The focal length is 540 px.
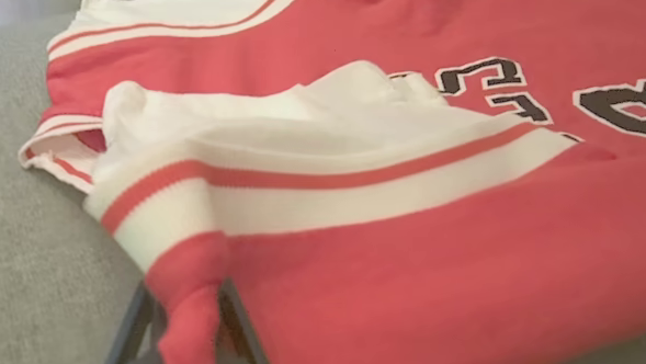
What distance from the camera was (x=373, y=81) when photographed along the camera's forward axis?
0.715 feet

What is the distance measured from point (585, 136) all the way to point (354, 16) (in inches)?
4.94

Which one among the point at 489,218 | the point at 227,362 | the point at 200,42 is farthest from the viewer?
the point at 200,42

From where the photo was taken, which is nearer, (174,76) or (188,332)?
(188,332)

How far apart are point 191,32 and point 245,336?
21.5 cm

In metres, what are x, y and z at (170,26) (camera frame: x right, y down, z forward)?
(-0.076, -0.079, 0.270)

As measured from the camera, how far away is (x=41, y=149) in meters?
0.186

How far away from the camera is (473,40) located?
0.293m

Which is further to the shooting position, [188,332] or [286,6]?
[286,6]

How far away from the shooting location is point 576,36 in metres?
0.309

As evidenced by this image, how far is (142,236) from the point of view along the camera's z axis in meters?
0.092

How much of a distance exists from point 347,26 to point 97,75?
127mm

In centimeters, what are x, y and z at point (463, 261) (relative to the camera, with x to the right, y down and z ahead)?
(3.3, 2.0, 14.1)

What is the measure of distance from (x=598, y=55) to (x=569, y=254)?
176 mm

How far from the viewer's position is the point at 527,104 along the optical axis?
0.808ft

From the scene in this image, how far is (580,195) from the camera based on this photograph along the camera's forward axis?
16.4 centimetres

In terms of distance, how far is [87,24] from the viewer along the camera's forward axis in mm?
262

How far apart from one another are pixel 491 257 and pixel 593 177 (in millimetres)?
48

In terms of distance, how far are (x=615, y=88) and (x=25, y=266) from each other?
0.251 metres

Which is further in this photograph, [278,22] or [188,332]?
[278,22]

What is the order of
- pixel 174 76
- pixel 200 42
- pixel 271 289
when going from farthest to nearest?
pixel 200 42 → pixel 174 76 → pixel 271 289

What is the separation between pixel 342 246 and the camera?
0.134 metres

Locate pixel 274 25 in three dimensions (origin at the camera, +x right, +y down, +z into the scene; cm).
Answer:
(-2.5, -7.8, 28.2)
